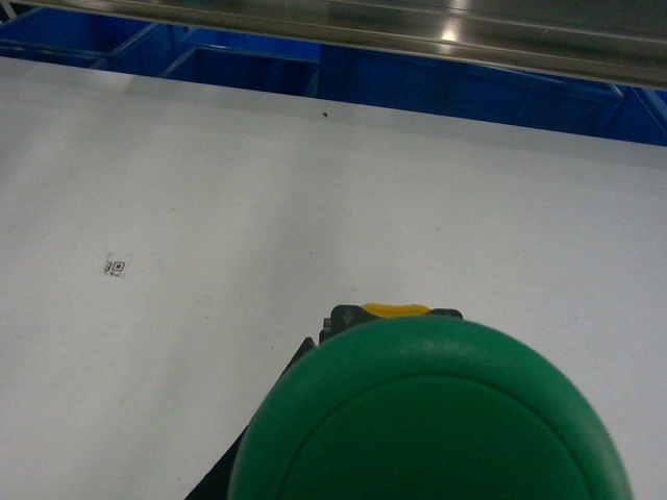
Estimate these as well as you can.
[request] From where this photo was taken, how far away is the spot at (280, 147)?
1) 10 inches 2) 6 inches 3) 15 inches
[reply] 3)
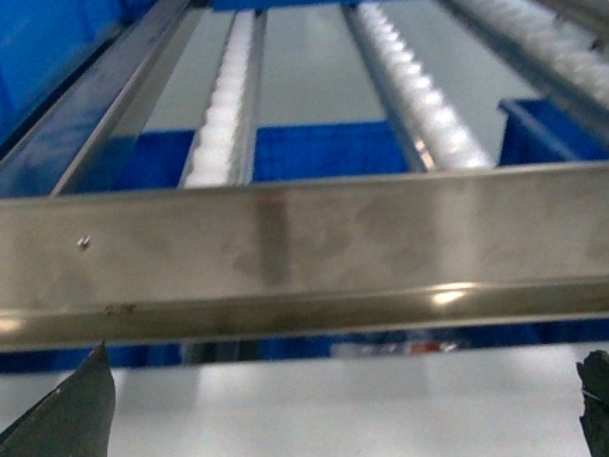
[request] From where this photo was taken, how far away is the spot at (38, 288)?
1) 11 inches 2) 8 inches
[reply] 1)
